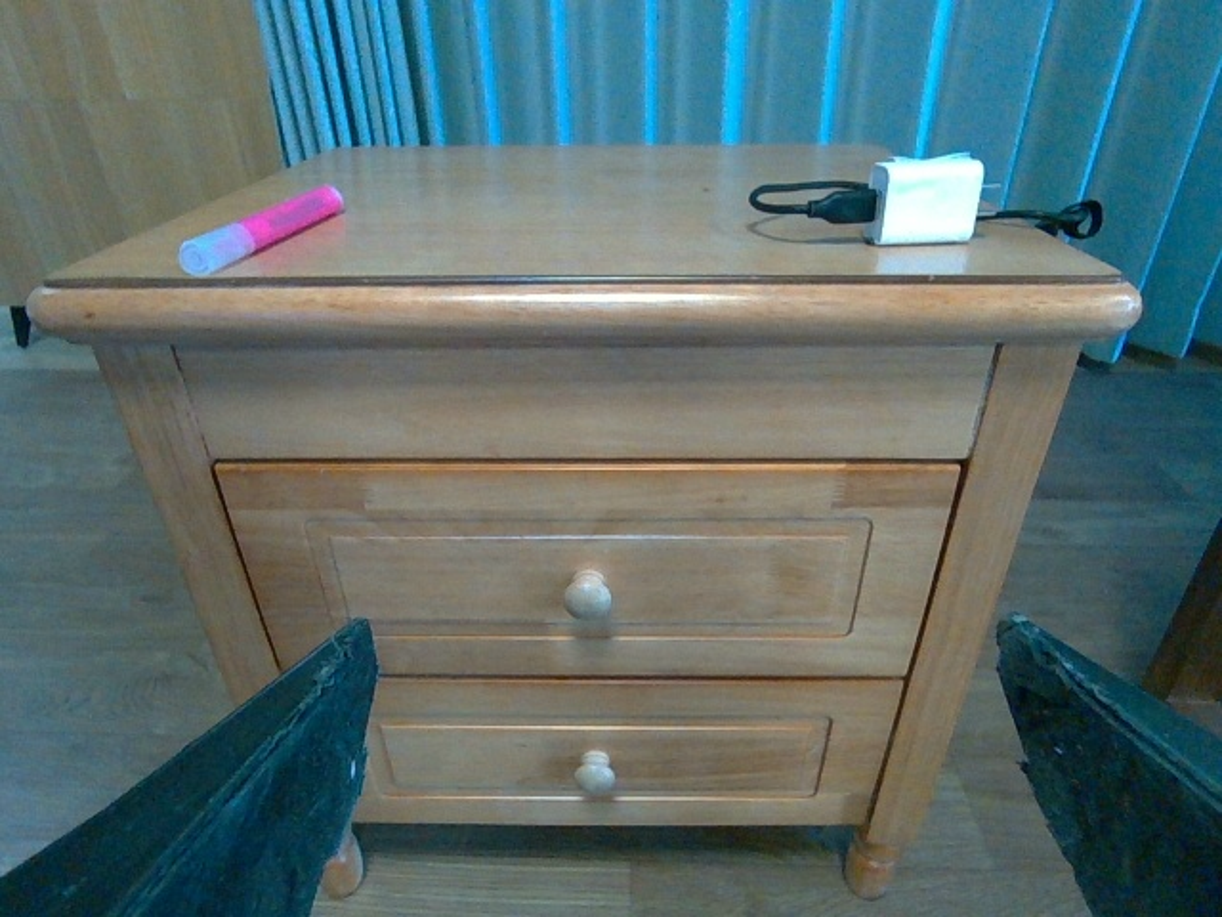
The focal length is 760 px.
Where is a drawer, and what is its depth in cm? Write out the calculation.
Position in the image: (482, 568)
Endpoints: (249, 570), (932, 570)
Span in pixels = 932 - 249 = 683 px
True span ≈ 36.7 cm
Distance = focal length * true span / span in pixels = 760 * 36.7 / 683 = 40.8 cm
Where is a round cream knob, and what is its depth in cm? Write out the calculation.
Position in the image: (587, 597)
Endpoints: (588, 570), (588, 619)
Span in pixels = 619 - 570 = 49 px
True span ≈ 2.6 cm
Distance = focal length * true span / span in pixels = 760 * 2.6 / 49 = 40.3 cm
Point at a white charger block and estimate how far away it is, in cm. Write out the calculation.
Position in the image: (927, 195)
Endpoints: (924, 161), (924, 243)
Span in pixels = 243 - 161 = 82 px
True span ≈ 3.7 cm
Distance = focal length * true span / span in pixels = 760 * 3.7 / 82 = 34.3 cm
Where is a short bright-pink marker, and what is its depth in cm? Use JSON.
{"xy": [222, 247], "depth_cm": 33.6}
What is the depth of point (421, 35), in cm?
111.9
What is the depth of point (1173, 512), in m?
0.987
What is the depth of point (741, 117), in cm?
115.5
